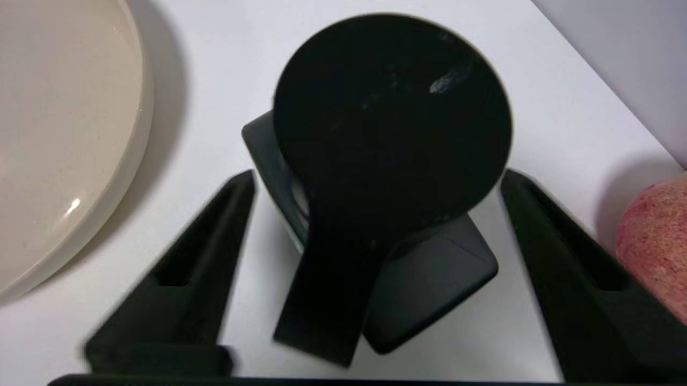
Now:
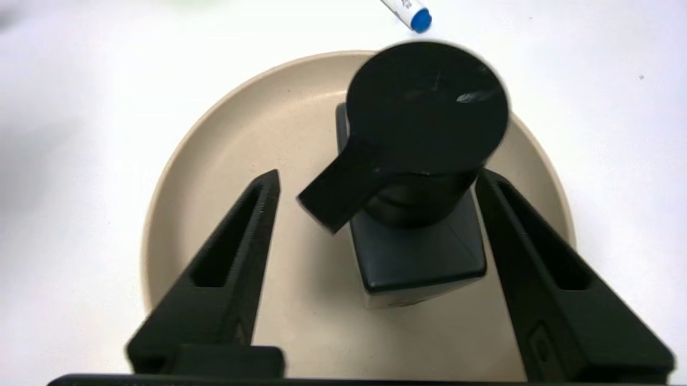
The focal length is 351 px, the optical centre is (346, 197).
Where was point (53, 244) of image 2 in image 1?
out of view
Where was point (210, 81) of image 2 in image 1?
out of view
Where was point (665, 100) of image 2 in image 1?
out of view
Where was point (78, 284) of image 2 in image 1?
out of view
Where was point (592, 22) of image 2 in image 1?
out of view
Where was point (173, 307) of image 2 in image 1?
on the gripper
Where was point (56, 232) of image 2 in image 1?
out of view
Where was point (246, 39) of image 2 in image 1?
out of view
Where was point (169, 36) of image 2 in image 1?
out of view
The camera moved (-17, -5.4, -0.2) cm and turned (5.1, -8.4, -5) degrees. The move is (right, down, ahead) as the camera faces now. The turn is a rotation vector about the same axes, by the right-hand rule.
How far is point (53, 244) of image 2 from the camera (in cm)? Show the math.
In image 1: out of view, so can't triangulate
Depth ≈ 22.2 cm
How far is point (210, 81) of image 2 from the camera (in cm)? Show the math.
In image 1: out of view, so can't triangulate
Depth ≈ 26.9 cm
